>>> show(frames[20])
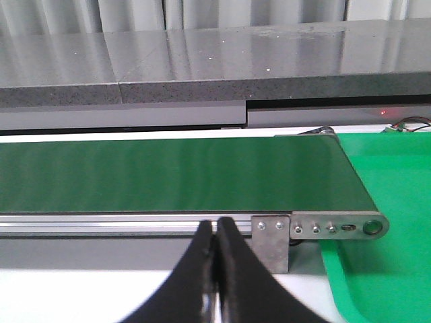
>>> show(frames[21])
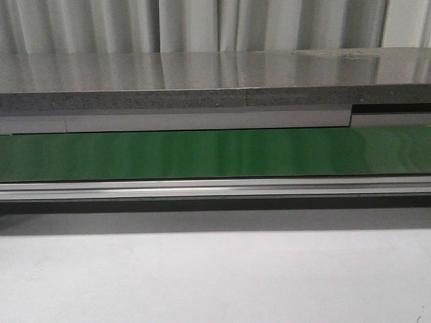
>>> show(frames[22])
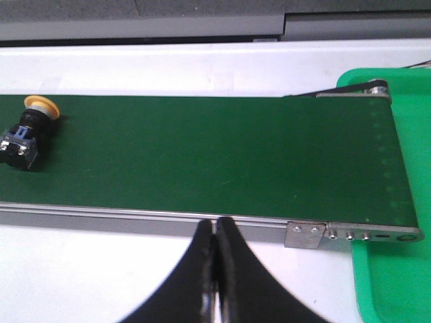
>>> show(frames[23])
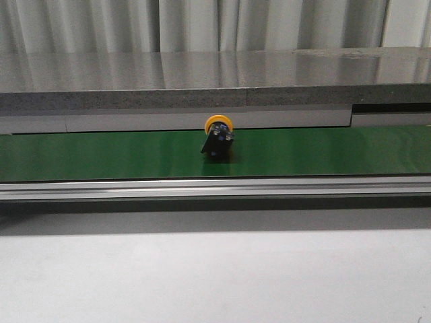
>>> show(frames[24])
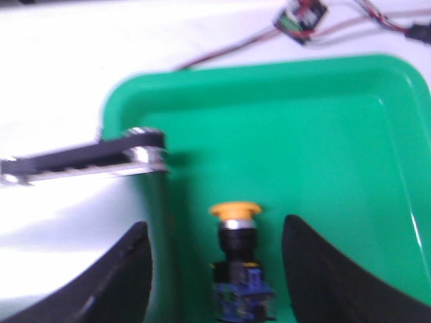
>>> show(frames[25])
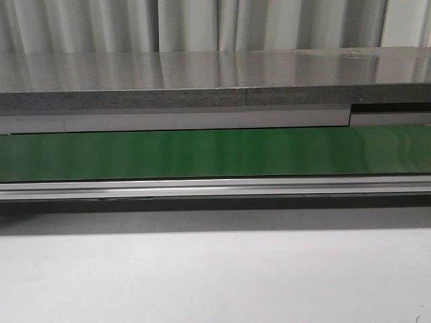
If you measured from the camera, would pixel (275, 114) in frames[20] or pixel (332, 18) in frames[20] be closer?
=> pixel (275, 114) in frames[20]
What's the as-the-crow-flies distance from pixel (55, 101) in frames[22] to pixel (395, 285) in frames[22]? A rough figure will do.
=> 43 centimeters
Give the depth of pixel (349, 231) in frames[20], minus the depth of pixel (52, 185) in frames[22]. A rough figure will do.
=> -6 centimeters
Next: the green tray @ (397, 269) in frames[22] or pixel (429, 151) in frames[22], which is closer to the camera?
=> the green tray @ (397, 269) in frames[22]
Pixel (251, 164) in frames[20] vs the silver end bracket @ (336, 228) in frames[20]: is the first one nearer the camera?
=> no
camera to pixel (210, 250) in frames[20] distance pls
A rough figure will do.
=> 9 centimeters
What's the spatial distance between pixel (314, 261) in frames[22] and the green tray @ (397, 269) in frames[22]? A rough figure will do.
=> 8 centimeters
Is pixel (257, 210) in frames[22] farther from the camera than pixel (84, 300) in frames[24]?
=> yes
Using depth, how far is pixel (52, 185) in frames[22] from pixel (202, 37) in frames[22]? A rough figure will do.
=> 34 centimeters
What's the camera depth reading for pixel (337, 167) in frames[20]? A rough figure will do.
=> 35 centimeters
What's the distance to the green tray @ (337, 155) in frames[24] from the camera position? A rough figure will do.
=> 29 centimeters
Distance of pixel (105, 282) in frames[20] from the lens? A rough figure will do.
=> 32 centimeters
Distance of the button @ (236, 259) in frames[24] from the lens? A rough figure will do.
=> 23 centimeters
